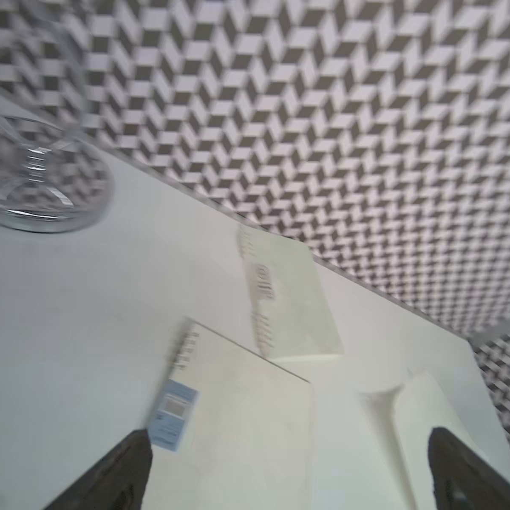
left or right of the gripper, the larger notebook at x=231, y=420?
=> To grasp the larger notebook at x=231, y=420, the jaws have to slide left.
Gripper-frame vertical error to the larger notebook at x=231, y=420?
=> For the arm to point straight at the larger notebook at x=231, y=420, its up/down shift in the tool frame is 0.203 m down.
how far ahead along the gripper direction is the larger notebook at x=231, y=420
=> Ignoring sideways offset, the larger notebook at x=231, y=420 is ahead of the fingertips along the approach axis by 0.154 m.
